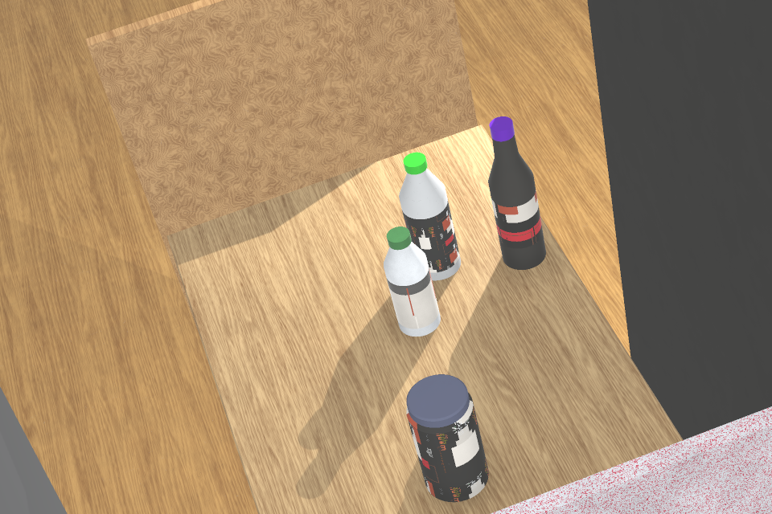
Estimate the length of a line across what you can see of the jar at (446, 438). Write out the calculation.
True span: about 7.5 cm
Edge pixels: (415, 446), (478, 430)
Span in pixels = sqrt((478 - 415)^2 + (446 - 430)^2) = 65 px
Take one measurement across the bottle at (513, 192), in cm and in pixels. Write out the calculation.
True span: about 5.8 cm
Edge pixels: (491, 197), (535, 189)
Span in pixels = sqrt((535 - 491)^2 + (197 - 189)^2) = 45 px
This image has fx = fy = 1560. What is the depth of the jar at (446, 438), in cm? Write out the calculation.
Distance from the camera = focal length * true span / span in pixels = 1560 * 7.5 / 65 = 180.0 cm
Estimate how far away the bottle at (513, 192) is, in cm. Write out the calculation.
Distance from the camera = focal length * true span / span in pixels = 1560 * 5.8 / 45 = 201.1 cm
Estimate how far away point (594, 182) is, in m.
3.643
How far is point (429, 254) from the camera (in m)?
2.105
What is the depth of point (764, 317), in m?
2.030
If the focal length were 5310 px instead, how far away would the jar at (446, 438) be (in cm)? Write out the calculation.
Distance from the camera = focal length * true span / span in pixels = 5310 * 7.5 / 65 = 612.7 cm
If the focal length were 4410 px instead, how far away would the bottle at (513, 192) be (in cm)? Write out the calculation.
Distance from the camera = focal length * true span / span in pixels = 4410 * 5.8 / 45 = 568.4 cm
